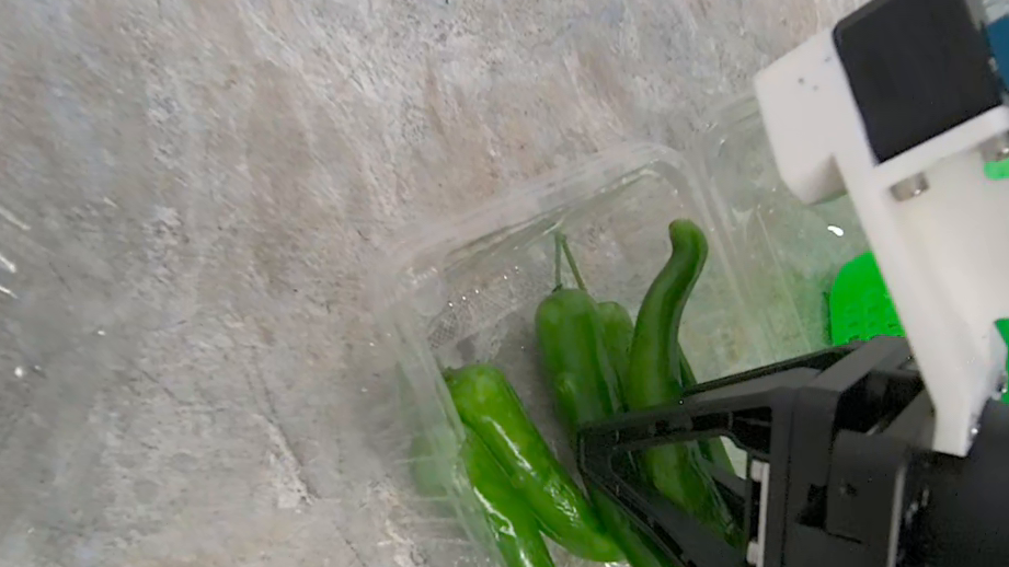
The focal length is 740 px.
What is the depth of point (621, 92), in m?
0.317
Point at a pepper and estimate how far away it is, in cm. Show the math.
Location: (493, 412)
Opposite edges: (463, 367), (591, 558)
Span in the image = √((591 - 463)² + (558 - 367)²) = 230 px
Physical span ≈ 6.8 cm
Depth = focal length × physical span / span in the image = 740 × 6.8 / 230 = 21.9 cm
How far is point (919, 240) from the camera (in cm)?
15.1
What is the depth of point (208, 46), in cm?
19.9
